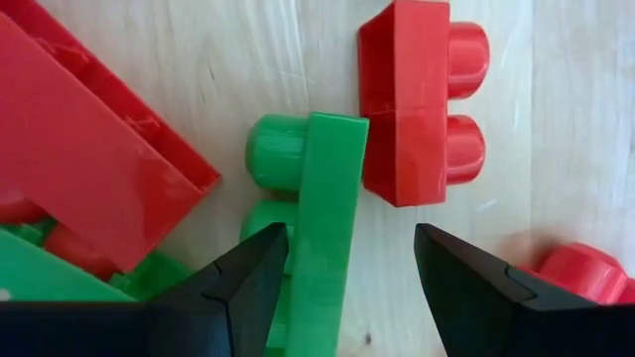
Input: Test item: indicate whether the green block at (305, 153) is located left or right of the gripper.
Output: left
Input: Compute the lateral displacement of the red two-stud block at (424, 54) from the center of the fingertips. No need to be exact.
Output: right by 0.02 m
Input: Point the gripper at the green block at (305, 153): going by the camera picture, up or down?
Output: up
